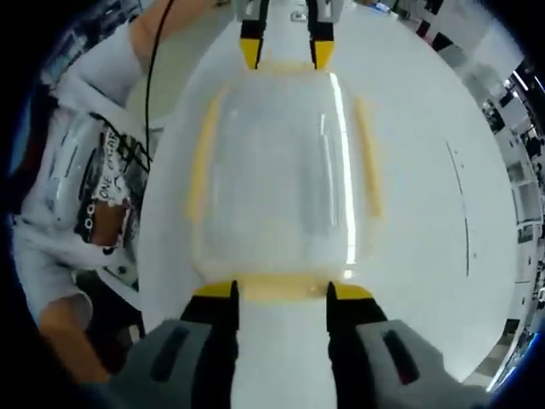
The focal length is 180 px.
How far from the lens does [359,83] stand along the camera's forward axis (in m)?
0.269

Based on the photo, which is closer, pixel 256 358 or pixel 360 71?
pixel 256 358

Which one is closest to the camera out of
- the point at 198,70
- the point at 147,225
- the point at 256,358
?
the point at 256,358

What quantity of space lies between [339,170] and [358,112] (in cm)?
12.2

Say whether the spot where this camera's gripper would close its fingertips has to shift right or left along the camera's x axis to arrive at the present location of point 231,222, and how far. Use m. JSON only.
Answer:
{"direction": "left", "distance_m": 0.070}

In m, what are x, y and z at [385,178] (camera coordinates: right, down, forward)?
(0.144, -0.038, 0.220)

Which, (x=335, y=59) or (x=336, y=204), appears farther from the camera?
(x=335, y=59)

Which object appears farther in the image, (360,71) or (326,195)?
(360,71)

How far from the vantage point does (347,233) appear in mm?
199

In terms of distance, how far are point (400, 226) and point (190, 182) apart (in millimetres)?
287

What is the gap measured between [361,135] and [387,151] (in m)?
0.048

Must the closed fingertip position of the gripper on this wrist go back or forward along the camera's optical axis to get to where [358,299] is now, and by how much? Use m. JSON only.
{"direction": "back", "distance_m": 0.049}

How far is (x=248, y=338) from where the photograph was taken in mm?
167

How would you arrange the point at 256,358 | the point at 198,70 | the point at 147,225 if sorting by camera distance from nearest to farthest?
1. the point at 256,358
2. the point at 147,225
3. the point at 198,70

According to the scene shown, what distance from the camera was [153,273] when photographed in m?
0.181

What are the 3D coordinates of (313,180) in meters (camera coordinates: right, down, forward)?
(0.037, -0.030, 0.212)

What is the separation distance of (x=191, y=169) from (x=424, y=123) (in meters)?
0.438

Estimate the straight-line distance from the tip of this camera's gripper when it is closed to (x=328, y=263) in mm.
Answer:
76

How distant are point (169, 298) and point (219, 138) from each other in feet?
0.745

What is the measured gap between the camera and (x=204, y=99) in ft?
0.817

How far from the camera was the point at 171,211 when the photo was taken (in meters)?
0.202

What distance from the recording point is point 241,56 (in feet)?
0.936

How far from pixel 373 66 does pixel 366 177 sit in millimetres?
334

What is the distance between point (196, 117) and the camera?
23.9cm

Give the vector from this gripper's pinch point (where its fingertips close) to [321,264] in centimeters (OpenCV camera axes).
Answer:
(3.2, 1.1, 6.4)

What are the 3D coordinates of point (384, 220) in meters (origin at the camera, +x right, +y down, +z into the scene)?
(0.132, 0.019, 0.206)

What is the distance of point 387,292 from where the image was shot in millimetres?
183
